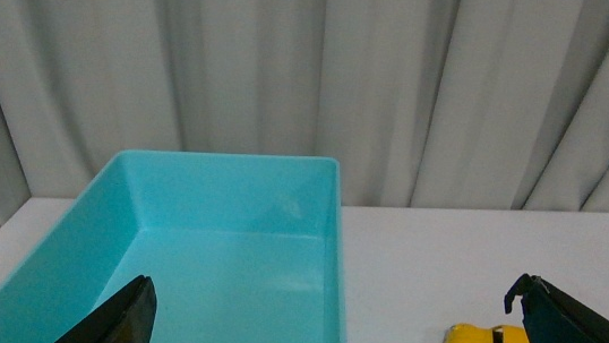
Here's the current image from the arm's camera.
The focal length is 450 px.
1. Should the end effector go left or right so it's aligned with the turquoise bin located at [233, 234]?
left
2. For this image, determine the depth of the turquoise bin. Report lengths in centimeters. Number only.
52.8
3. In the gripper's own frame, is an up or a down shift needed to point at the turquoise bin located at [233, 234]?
down
